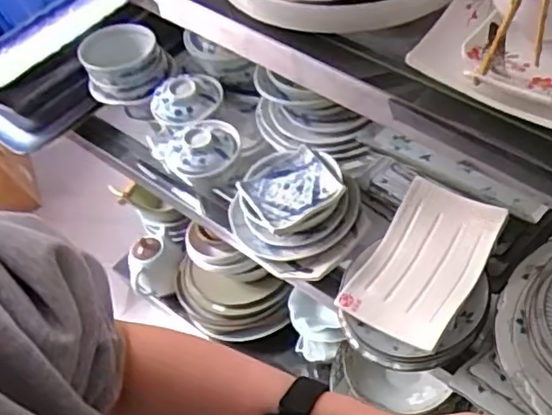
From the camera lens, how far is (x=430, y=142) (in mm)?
848

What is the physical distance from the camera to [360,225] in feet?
3.058

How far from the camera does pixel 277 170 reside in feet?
3.217

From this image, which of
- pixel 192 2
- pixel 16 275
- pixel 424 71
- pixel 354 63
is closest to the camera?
pixel 16 275

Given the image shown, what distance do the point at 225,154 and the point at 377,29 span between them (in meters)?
0.461

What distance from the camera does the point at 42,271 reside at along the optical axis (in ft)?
1.030

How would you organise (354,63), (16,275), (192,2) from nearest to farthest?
(16,275)
(354,63)
(192,2)

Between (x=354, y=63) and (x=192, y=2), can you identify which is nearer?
(x=354, y=63)

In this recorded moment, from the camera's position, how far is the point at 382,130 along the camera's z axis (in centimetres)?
91.8

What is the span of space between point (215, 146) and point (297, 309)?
0.456 metres

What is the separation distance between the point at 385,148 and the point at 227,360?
57.2 centimetres

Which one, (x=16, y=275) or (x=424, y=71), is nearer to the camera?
(x=16, y=275)

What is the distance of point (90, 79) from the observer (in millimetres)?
1256

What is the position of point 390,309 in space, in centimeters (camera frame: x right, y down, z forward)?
(14.6, 12.8, 73.4)

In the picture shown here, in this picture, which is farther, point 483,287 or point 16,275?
point 483,287

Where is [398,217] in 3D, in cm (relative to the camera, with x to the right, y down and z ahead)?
(17.1, 1.4, 81.2)

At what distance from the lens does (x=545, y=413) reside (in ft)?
1.974

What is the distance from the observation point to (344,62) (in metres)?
0.690

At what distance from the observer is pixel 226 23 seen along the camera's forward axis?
0.790m

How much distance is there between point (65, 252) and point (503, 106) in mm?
398

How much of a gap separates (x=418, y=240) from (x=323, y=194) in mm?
195

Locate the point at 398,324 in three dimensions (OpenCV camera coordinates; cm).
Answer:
(15.2, 14.5, 71.4)

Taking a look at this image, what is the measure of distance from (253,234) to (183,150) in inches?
7.97
